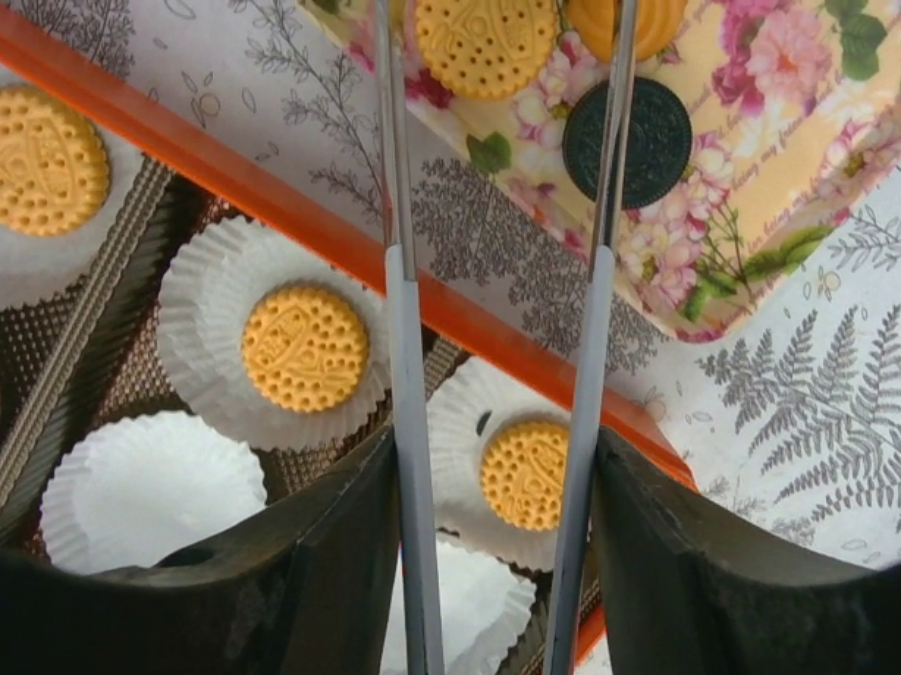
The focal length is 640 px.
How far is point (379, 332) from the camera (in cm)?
24.3
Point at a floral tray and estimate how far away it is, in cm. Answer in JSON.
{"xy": [815, 81], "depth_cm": 23.5}
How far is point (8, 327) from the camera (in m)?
0.232
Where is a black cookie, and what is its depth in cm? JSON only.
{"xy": [659, 131], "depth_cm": 22.5}
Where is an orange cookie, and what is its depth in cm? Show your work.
Position in the image: (304, 333)
Edge pixels: (247, 322), (362, 374)
Size in pixels = √((362 − 247)² + (374 − 322)²) = 126 px
Physical size ≈ 4.7 cm
Depth = focal length × physical size ÷ size in pixels = 640 × 4.7 ÷ 126 = 23.9 cm
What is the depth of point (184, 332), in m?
0.238
